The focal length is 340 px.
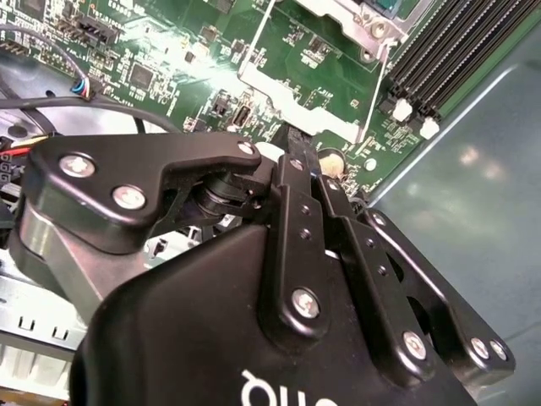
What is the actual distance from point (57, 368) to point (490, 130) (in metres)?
0.600

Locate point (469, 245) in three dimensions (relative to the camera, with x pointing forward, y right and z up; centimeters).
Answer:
(20.4, 12.3, -2.7)

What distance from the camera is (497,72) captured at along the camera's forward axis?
0.577 ft

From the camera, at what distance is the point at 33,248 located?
75 mm

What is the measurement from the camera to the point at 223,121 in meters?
0.201

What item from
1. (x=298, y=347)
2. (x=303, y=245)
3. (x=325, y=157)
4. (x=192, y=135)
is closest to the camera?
(x=298, y=347)

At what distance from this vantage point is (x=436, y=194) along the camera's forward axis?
0.182 m

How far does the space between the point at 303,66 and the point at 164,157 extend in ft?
0.388

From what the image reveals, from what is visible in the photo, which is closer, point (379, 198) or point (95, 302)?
point (95, 302)

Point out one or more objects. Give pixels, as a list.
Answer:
- cpu cover (295, 110)

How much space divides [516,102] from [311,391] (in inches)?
6.72

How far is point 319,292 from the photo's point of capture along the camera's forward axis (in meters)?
0.074

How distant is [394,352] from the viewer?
0.227 ft

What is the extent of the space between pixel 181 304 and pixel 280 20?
0.504 ft

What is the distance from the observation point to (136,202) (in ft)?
0.240

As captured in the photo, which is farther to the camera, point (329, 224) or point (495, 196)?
point (495, 196)

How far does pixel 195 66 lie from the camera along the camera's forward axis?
7.16 inches

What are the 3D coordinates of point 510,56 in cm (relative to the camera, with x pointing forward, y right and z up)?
(17.2, 12.6, 7.6)
